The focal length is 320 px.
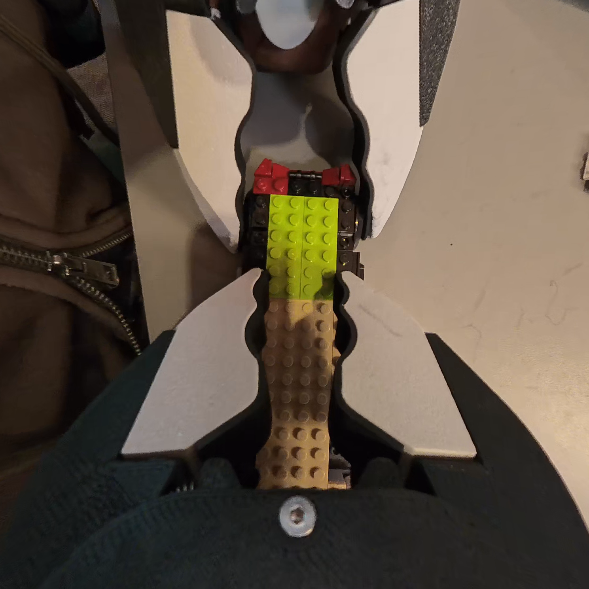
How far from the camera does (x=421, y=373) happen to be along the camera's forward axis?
7.9cm

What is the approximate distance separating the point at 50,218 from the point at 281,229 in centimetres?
9.7

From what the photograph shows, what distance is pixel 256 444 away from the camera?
0.246 feet

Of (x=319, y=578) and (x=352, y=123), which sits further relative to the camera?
(x=352, y=123)

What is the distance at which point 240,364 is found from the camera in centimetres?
8.3

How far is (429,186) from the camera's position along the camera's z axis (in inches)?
6.80

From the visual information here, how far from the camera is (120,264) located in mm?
171

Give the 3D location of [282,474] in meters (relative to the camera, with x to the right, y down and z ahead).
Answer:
(-0.005, 0.079, 0.139)

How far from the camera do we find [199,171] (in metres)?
0.127

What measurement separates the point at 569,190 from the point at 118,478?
0.764 feet

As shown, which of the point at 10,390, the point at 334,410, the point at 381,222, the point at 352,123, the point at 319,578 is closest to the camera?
the point at 319,578

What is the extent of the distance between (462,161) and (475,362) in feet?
0.358

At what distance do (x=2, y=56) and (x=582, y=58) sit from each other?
0.927ft

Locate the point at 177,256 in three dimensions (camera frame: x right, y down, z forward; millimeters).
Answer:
(-63, -20, 173)

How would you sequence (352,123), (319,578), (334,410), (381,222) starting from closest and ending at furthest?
(319,578)
(334,410)
(381,222)
(352,123)

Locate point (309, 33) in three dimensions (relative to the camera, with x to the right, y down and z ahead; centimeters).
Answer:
(0.6, -10.3, 12.5)

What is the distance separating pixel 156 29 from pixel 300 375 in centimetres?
13.4

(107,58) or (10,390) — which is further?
(107,58)

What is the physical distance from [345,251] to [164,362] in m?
0.096

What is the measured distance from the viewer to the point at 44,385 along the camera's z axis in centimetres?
12.8

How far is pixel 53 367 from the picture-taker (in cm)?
13.2

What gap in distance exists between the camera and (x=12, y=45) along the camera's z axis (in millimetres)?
129
